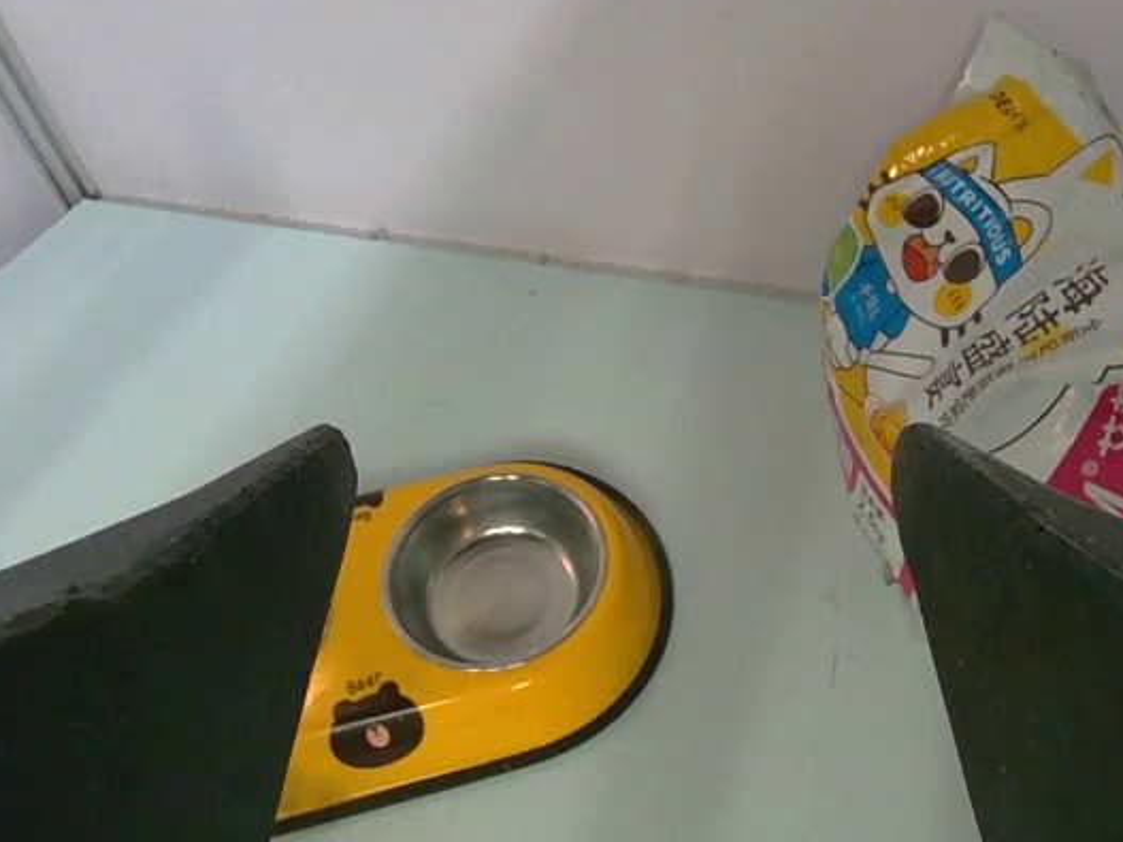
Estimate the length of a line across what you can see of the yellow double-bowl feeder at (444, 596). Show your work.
Real size ≈ 18.5 cm
Edges: (414, 485), (492, 773)
Apparent size = √((492 - 414)² + (773 - 485)²) = 298 px
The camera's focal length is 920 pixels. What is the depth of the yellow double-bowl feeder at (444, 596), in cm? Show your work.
Distance = focal length · real size / apparent size = 920 · 18.5 / 298 = 57.1 cm
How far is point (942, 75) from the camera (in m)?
0.63
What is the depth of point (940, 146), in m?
0.55
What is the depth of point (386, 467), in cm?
68.3
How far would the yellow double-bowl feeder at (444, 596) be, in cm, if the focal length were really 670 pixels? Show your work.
Distance = focal length · real size / apparent size = 670 · 18.5 / 298 = 41.6 cm
